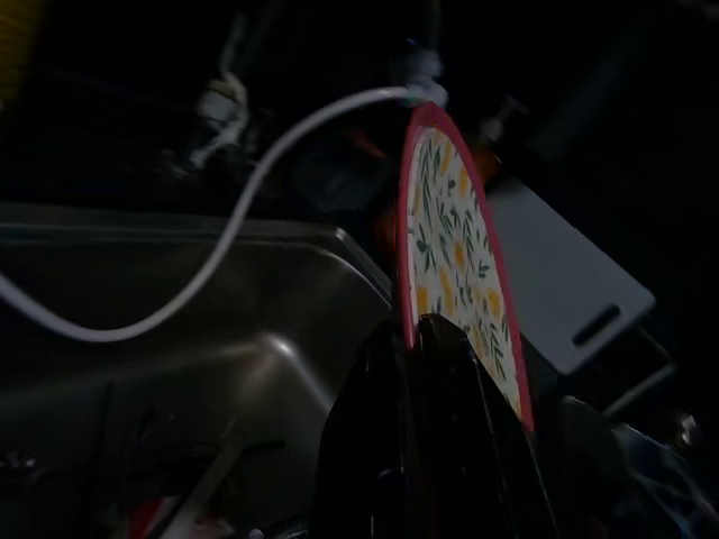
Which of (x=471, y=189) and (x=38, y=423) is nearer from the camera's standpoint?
(x=471, y=189)

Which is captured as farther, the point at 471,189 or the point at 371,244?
the point at 371,244

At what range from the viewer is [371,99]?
0.435 m

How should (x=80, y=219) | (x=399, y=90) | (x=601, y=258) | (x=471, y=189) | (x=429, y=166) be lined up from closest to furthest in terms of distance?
(x=429, y=166) < (x=471, y=189) < (x=80, y=219) < (x=399, y=90) < (x=601, y=258)

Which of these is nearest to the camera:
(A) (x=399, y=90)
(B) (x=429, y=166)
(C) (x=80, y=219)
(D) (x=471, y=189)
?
(B) (x=429, y=166)

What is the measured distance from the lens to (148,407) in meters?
0.499

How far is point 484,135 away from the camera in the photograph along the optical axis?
0.628 m

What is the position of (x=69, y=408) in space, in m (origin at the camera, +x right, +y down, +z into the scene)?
(-0.289, 0.138, 0.440)

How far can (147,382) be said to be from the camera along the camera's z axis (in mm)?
508

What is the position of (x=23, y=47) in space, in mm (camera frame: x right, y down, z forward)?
(-226, -145, 299)

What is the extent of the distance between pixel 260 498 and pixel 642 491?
455mm

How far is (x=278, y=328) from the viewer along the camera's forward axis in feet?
2.181

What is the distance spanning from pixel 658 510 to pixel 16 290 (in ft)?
1.309

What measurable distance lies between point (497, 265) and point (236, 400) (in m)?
0.453

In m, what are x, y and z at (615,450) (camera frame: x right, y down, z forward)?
(0.100, 0.074, 0.180)

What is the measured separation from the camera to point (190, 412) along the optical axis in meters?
0.532

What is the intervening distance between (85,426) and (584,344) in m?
0.715

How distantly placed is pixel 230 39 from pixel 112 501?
1.474 feet

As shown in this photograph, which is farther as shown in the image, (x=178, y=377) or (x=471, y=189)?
(x=178, y=377)

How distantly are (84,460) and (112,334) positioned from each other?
5.30 inches

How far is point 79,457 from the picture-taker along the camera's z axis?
0.425 meters

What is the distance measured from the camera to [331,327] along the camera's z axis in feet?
2.163

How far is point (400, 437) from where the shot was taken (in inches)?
2.78
